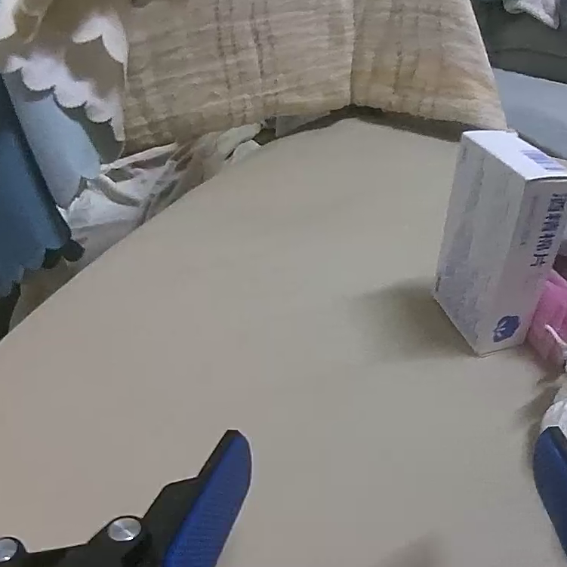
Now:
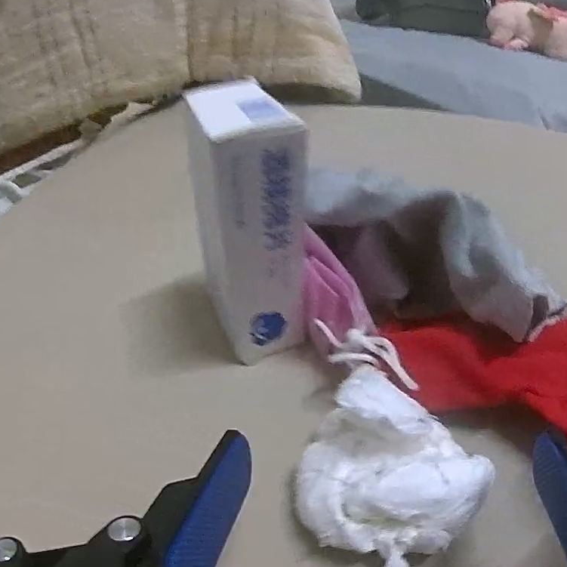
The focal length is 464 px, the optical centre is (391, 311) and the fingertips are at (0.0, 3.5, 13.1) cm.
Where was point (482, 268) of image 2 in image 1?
out of view
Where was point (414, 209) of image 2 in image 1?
out of view
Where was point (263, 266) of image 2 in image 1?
[523, 279]
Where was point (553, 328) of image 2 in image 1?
out of view
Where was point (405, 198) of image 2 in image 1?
out of view
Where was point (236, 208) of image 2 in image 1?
[524, 233]
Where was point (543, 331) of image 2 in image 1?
out of view
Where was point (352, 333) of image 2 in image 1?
out of view
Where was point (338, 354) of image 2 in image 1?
out of view
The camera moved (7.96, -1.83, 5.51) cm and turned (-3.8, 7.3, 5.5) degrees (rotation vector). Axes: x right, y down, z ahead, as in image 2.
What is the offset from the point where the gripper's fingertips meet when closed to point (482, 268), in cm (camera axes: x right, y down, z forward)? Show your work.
Match in image 1: out of view, so can't triangulate
Depth ≈ 17.2 cm
Right of the camera = (x − centre x) × depth / focal length = (482 − 391) × 17.2 / 464 = 3.4 cm
Down from the camera = (y − centre y) × depth / focal length = (268 − 311) × 17.2 / 464 = -1.6 cm
Offset = (right, down, depth) − fingertips = (3.4, -1.6, 17.2) − (0.0, 3.5, 13.1) = (3.4, -5.1, 4.1) cm
Between the fingers? no
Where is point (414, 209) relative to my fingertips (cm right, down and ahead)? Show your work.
Match in image 1: out of view, so can't triangulate
Depth ≈ 17.4 cm
Right of the camera = (x − centre x) × depth / focal length = (414 − 391) × 17.4 / 464 = 0.9 cm
Down from the camera = (y − centre y) × depth / focal length = (209 − 311) × 17.4 / 464 = -3.8 cm
Offset = (right, down, depth) − fingertips = (0.9, -3.8, 17.4) − (0.0, 3.5, 13.1) = (0.9, -7.3, 4.3) cm
Between the fingers? no
